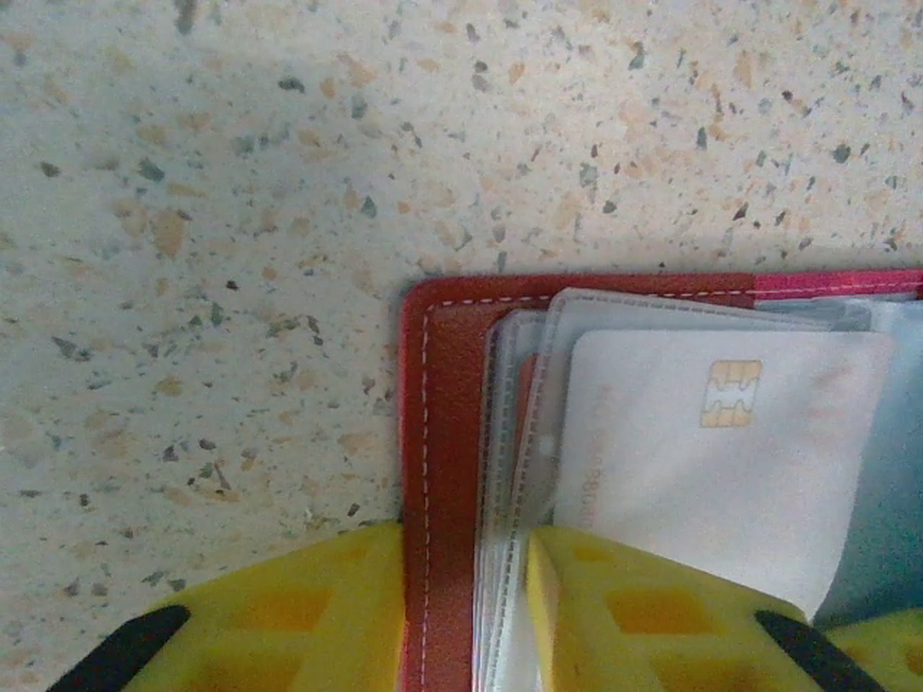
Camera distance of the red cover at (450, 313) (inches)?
Somewhere near 3.1 inches.

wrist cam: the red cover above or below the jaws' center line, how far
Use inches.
Offset is 1.6 inches up.

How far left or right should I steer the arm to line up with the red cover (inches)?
From here, 0.1 inches to the left.

